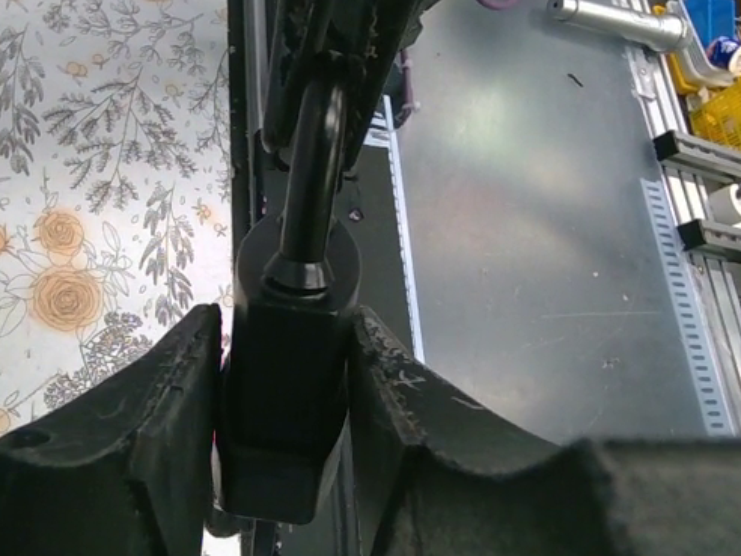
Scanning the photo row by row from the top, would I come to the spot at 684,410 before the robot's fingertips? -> no
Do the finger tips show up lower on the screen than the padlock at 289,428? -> no
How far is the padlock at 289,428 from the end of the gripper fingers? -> approx. 0.032 m
